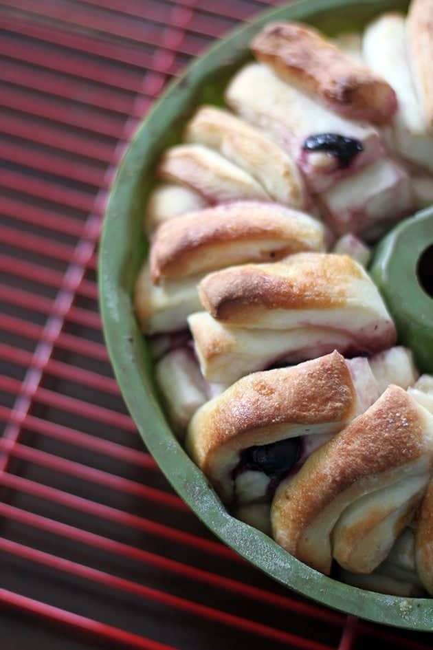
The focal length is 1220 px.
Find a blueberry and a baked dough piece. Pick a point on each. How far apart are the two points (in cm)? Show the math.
Blueberry: at (334, 146), depth: about 37.5 cm
Baked dough piece: at (287, 315), depth: about 35.0 cm
Gap across the image: about 5.4 cm
Depth gap = 37.5 - 35.0 = 2.5 cm
Total distance = sqrt(gap across the image^2 + depth gap^2) = sqrt(5.4^2 + 2.5^2) = 6.0 cm
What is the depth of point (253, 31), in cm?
41.4
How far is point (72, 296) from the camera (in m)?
0.444
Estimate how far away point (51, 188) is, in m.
0.468
